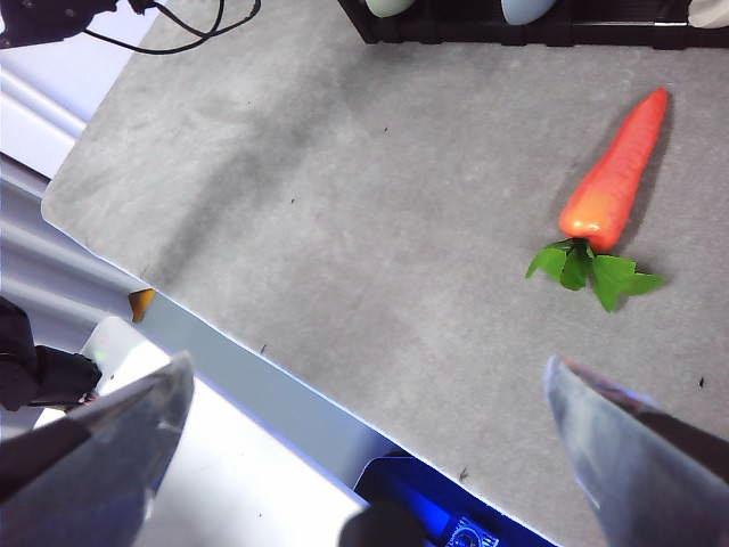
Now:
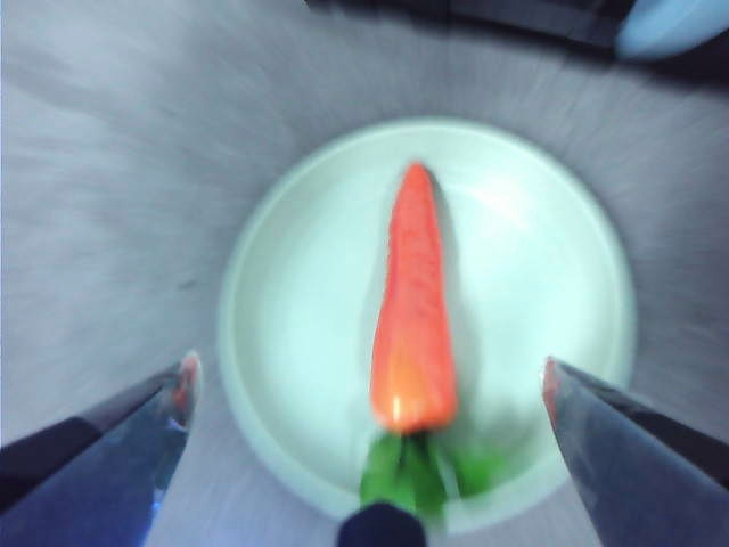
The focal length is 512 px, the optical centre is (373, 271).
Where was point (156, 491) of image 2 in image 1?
on the gripper
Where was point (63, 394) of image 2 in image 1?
[225, 269]
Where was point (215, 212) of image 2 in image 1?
[307, 162]
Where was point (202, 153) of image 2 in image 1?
[301, 133]
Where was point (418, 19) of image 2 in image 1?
[418, 42]
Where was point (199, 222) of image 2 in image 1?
[299, 169]
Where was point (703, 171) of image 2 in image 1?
[572, 91]
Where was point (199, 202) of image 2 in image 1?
[299, 158]
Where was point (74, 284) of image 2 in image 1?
[233, 212]
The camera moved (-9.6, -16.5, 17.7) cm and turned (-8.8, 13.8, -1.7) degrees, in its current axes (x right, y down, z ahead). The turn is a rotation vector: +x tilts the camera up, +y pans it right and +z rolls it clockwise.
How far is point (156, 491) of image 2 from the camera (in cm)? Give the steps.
In image 1: it moves with the camera, so can't triangulate
Depth by eye ~ 5.9 cm
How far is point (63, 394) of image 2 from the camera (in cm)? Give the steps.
In image 1: (225, 269)
Lens distortion: small
Without the rotation = (225, 269) rotated by (8.8, -13.8, 1.7) degrees = (76, 178)
Parallax in y = 178 - 394 = -216 px
Pixels from centre = 178 - 271 = -93 px
Depth = (focal length * move down - pixels from centre * move ahead) / parallax = (512 * (-16.5) - (-93) * 17.7) / (-216) = (-8448 - (-1646.1)) / (-216) = -6801.9 / (-216) = 31.5 cm
